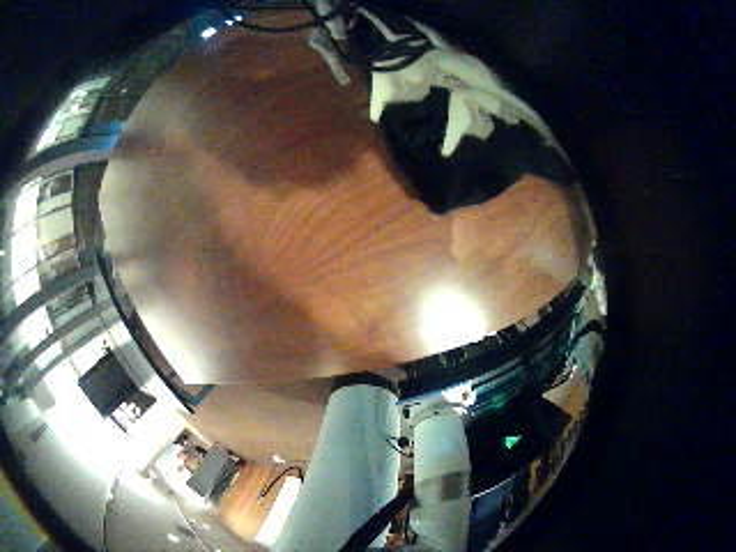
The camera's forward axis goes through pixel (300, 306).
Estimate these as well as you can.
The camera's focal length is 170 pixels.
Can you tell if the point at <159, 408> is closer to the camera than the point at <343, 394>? No
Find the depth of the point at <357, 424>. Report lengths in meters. 0.784 m from the camera.
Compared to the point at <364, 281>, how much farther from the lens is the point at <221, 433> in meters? Approximately 2.971 m.
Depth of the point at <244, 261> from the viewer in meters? Depth: 0.162 m.
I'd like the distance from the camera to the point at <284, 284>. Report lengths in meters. 0.159 m or so.
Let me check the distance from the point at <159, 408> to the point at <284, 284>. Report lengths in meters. 6.968 m
